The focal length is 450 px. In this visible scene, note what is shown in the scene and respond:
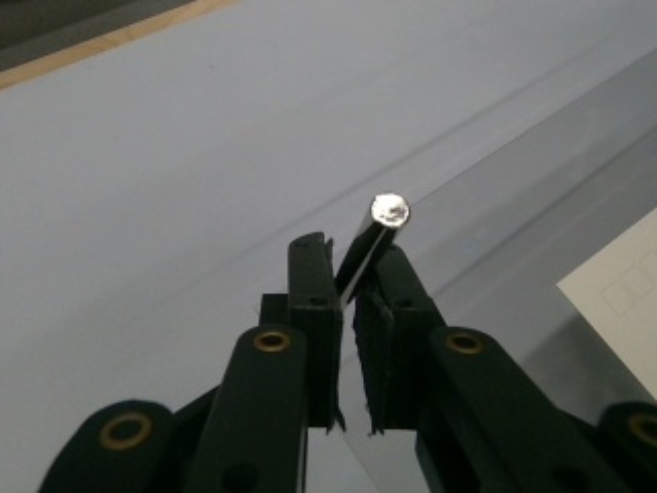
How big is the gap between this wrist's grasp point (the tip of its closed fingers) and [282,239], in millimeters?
124

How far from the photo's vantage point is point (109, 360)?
0.195 meters

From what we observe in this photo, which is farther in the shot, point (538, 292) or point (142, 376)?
point (538, 292)

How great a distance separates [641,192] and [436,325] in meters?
0.252

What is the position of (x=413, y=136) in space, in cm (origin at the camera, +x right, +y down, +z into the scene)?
(5.2, -6.8, 27.9)

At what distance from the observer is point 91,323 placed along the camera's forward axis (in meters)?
0.203

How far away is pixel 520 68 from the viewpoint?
319mm

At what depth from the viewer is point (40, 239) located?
224 mm

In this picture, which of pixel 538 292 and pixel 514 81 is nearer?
pixel 538 292

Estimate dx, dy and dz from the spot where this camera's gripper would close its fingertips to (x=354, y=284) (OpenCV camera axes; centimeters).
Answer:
(0.4, 0.1, -1.8)

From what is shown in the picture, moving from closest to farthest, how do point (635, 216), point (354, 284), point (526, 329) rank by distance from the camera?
point (354, 284) → point (526, 329) → point (635, 216)

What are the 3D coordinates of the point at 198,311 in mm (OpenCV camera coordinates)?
(-63, 31, 210)

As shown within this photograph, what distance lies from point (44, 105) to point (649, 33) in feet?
1.428

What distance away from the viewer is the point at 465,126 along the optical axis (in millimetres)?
286

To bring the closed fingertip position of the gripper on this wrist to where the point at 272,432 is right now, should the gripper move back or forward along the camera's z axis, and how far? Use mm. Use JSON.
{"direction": "back", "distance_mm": 60}

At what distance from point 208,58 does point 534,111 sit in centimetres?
22.1

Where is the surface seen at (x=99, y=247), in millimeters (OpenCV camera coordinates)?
(-120, 1, 224)

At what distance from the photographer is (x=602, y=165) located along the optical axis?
277 mm

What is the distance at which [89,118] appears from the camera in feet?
0.885

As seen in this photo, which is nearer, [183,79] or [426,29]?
[183,79]

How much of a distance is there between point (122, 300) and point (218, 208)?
2.74 inches

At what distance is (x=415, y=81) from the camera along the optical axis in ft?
1.004

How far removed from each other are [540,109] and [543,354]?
16.8 cm

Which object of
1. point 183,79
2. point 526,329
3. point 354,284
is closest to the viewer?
point 354,284

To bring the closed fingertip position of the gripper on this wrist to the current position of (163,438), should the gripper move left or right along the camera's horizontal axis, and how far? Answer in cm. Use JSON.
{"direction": "left", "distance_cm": 2.2}

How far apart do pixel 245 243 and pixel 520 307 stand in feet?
0.462

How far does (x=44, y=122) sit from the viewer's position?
26.6 centimetres
